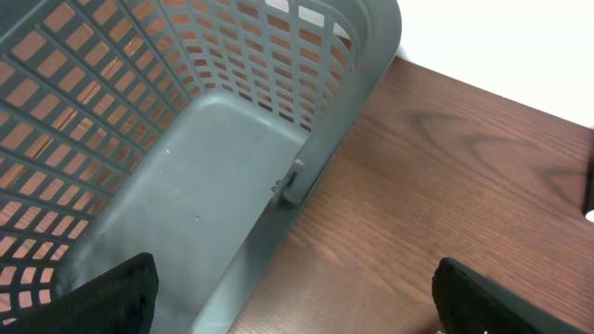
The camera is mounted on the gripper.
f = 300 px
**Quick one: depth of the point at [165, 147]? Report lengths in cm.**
Roughly 45.0 centimetres.

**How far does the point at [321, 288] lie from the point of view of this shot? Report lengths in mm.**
The camera is 399 millimetres from the point at [321, 288].

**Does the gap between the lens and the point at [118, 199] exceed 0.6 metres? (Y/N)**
N.

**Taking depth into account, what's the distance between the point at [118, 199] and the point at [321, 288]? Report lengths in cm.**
Roughly 30.8 centimetres in a straight line.

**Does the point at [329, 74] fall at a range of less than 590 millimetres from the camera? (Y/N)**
Y.

